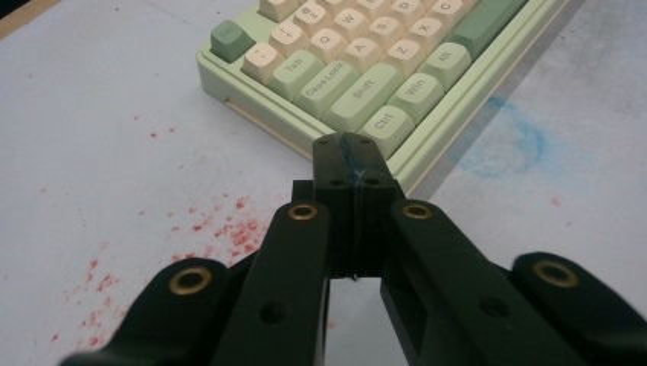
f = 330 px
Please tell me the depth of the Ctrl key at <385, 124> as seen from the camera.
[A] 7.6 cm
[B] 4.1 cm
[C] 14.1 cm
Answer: C
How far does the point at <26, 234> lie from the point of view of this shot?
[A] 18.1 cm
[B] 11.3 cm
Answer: A
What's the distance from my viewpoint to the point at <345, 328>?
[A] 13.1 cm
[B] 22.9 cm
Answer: A
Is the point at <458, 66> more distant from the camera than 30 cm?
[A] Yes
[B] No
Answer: B
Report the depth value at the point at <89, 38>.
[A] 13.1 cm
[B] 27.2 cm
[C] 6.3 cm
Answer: B
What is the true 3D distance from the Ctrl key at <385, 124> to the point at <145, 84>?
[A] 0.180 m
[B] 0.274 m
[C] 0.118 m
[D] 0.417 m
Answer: A
